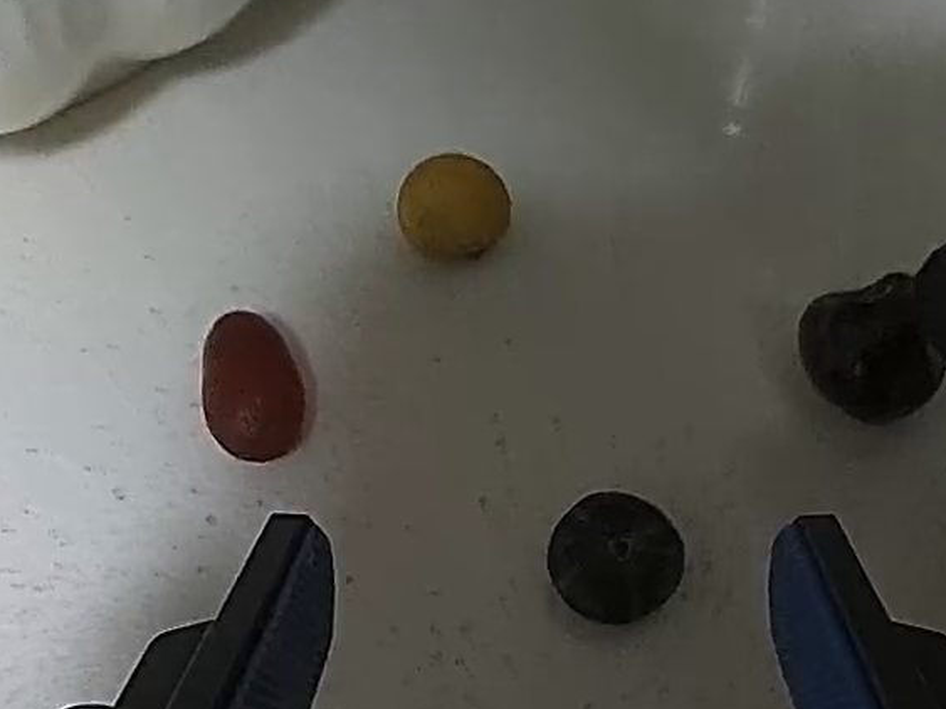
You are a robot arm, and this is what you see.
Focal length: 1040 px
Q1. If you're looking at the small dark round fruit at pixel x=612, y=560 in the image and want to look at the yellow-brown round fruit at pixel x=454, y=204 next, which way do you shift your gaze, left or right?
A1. left

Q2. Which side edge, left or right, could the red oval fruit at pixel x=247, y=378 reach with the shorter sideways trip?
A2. left

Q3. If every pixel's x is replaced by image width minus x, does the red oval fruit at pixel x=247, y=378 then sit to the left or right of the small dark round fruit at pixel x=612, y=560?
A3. right

